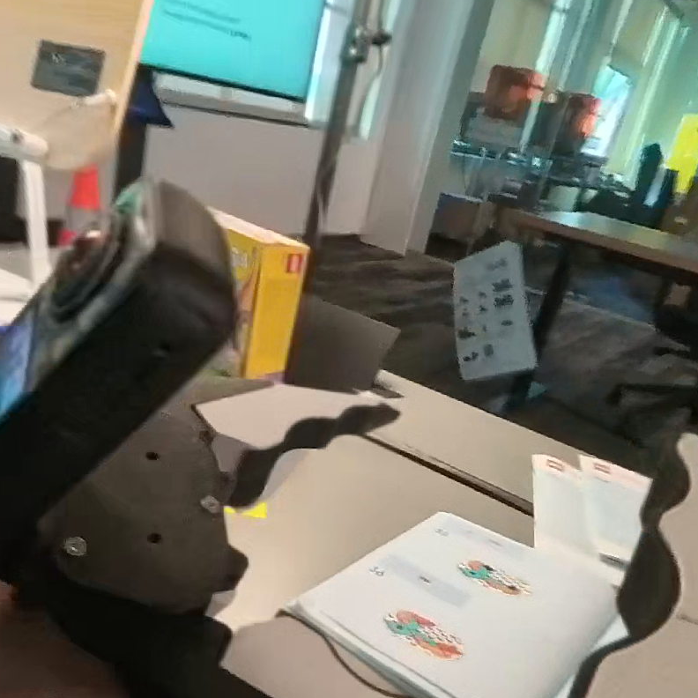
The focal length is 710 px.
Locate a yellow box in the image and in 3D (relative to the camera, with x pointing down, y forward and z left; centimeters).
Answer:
(270, 300), at (-2.8, 55.3, 6.9)

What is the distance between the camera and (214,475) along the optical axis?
0.204 metres

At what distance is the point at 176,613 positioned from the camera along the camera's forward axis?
0.545 ft

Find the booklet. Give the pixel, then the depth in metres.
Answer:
[467,621], 0.374 metres

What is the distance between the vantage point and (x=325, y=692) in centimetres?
16.8

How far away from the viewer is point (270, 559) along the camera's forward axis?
396 millimetres

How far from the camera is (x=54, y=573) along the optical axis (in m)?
0.159

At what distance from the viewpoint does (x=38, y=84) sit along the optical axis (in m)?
0.632
